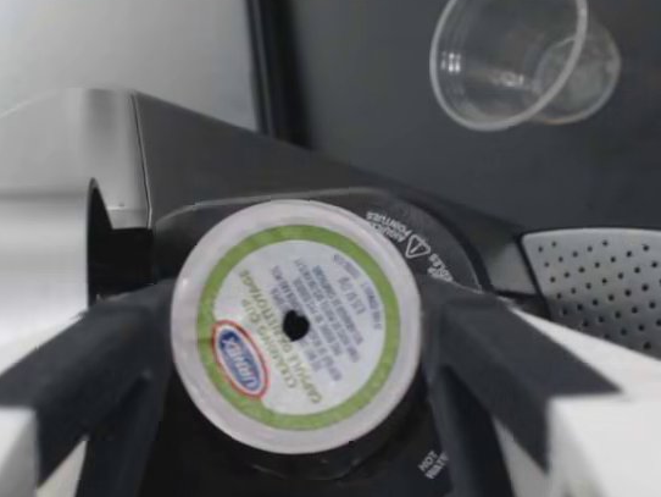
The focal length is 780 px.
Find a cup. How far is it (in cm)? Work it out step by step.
Position in the image: (521, 51)
Edge pixels: (431, 51), (617, 51)
Size in pixels = 617 − 431 = 186 px
True size ≈ 10.2 cm
Depth = focal length × true size / size in pixels = 780 × 10.2 / 186 = 42.8 cm
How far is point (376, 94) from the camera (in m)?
0.557
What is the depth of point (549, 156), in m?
0.448
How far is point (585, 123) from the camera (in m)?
0.432
